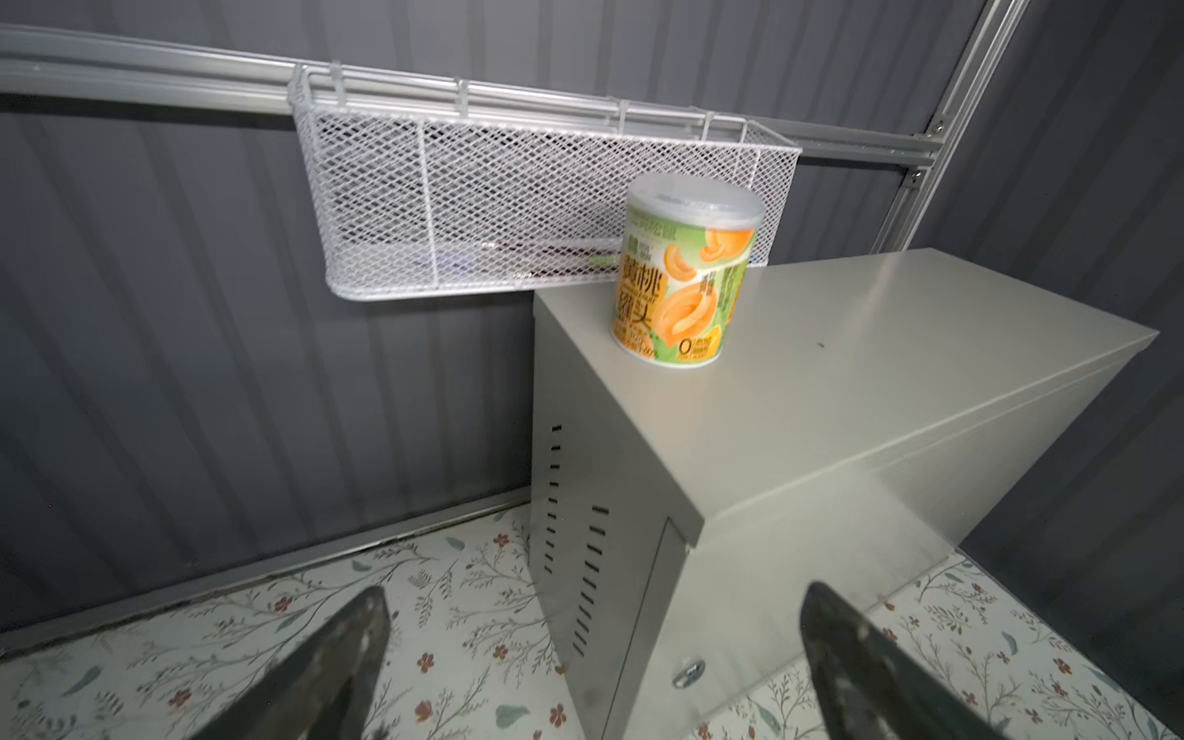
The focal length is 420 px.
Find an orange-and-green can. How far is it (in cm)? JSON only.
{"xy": [692, 222], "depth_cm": 20.4}
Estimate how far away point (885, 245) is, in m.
0.68
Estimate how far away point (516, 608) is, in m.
0.47
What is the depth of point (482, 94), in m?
0.33
